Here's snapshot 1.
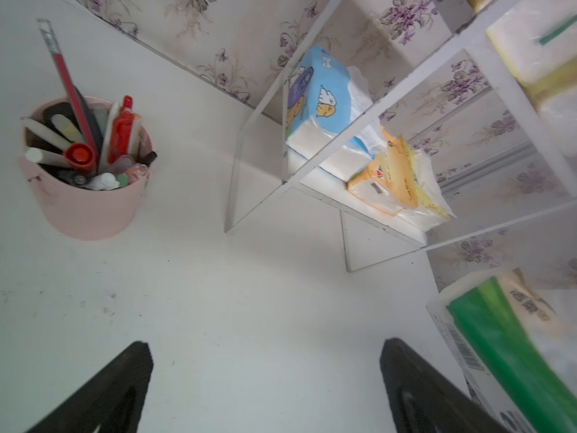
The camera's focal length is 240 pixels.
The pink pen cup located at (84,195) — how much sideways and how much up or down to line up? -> Shift 14.8 centimetres to the left and 1.2 centimetres up.
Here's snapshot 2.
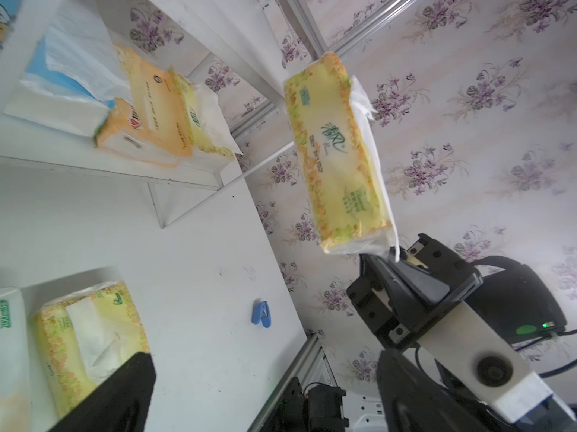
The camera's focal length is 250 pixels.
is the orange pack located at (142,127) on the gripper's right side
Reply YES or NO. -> NO
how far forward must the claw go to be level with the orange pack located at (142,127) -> Close to 22.1 centimetres.
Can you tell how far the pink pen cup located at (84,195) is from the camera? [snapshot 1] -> Close to 19.5 centimetres.
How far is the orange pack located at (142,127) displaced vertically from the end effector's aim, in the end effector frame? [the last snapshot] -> 5.0 centimetres up in the tool frame.
